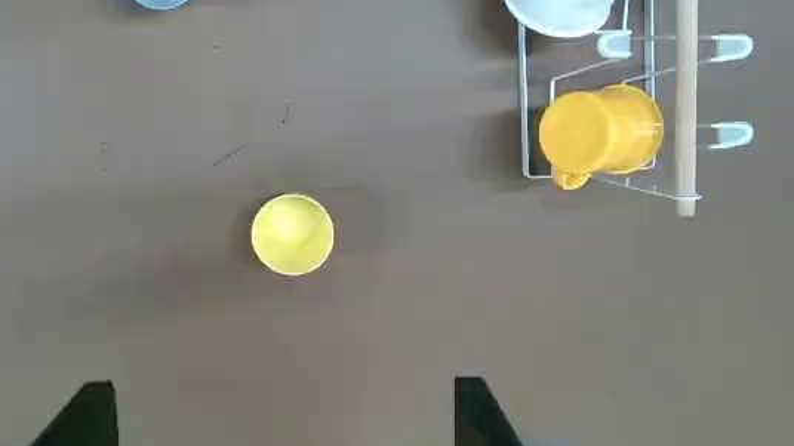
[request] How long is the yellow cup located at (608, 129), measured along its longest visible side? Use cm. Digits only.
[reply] 9.7
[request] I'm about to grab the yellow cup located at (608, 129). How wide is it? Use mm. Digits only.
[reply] 68
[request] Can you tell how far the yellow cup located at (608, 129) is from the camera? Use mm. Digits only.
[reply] 436
